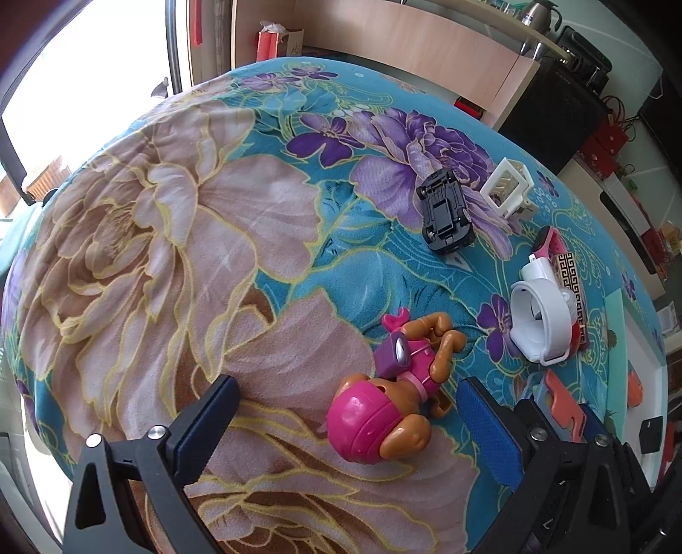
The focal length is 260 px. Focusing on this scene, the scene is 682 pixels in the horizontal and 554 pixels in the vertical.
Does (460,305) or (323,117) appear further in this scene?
(323,117)

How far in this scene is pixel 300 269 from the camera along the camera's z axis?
0.138 metres

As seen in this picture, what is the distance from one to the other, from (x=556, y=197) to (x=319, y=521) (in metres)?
0.423

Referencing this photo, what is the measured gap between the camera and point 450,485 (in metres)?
0.107

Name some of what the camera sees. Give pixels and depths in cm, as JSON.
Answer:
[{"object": "toy dog", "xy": [384, 409], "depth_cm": 8.8}]

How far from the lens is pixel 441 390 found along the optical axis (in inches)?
4.97

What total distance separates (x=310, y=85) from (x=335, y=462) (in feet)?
1.182

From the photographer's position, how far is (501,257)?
18.0cm

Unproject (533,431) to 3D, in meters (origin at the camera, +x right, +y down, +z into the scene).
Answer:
(0.063, 0.044, 0.063)

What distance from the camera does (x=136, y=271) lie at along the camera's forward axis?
11.9 cm

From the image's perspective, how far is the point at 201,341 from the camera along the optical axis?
11.5 centimetres

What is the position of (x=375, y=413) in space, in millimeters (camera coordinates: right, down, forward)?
(11, 40, 87)

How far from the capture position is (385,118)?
8.91 inches

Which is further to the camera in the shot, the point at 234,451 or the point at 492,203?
the point at 492,203

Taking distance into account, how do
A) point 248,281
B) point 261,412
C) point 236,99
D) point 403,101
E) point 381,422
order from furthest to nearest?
point 403,101 > point 236,99 > point 248,281 > point 261,412 > point 381,422

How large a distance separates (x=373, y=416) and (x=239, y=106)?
0.272m

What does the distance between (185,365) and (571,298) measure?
0.220m

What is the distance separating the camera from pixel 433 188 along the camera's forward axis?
174mm
